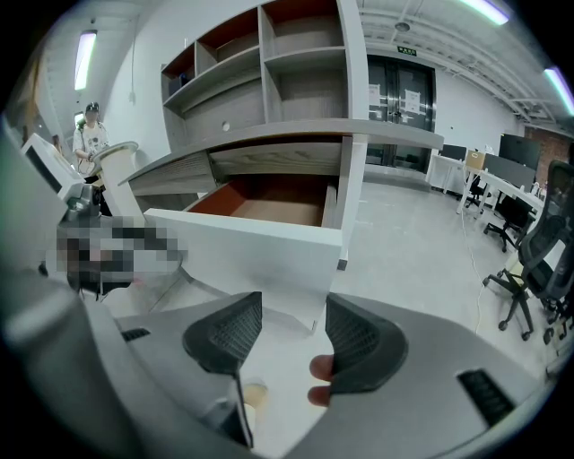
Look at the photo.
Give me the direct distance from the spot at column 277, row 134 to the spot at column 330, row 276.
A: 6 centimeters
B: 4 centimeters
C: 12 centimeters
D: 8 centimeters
C: 12 centimeters
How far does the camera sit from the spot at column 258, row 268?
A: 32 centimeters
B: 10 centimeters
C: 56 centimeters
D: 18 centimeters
B: 10 centimeters
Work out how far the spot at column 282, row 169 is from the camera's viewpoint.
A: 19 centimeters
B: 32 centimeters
A: 19 centimeters
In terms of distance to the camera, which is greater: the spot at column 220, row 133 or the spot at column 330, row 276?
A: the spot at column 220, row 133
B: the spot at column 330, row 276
A: the spot at column 220, row 133
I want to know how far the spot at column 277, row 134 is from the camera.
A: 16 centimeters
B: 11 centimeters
B: 11 centimeters
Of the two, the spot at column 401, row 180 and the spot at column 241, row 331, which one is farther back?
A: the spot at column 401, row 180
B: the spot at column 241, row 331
A: the spot at column 401, row 180
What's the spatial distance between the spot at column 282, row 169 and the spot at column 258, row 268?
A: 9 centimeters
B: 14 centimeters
B: 14 centimeters
